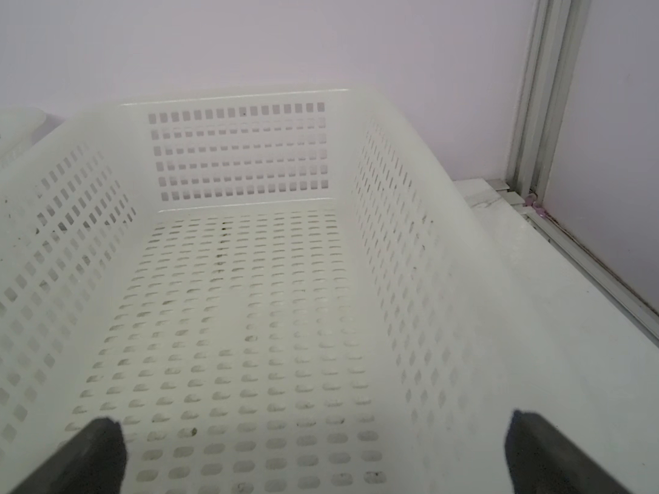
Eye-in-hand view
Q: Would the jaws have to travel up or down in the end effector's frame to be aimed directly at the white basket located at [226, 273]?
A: Down
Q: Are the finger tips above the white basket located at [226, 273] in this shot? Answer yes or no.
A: No
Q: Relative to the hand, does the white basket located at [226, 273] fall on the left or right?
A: Left
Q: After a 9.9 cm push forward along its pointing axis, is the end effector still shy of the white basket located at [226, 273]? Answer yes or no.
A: Yes
